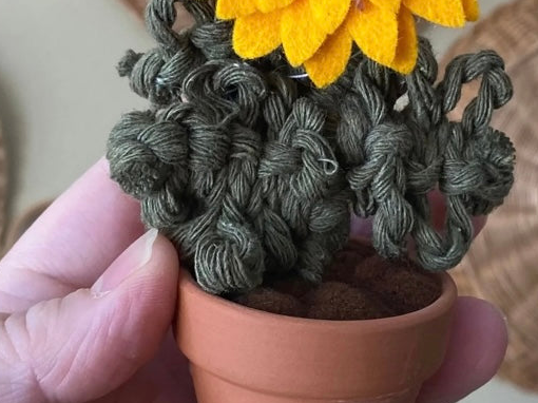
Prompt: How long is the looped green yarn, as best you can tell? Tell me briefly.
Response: Around 70 mm, longest side.

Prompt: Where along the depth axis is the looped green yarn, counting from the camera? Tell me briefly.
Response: 224 mm from the camera.

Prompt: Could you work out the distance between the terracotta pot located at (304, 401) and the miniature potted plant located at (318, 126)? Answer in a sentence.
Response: That's roughly 47 mm.

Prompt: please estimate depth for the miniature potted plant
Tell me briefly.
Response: Estimated at 225 mm.

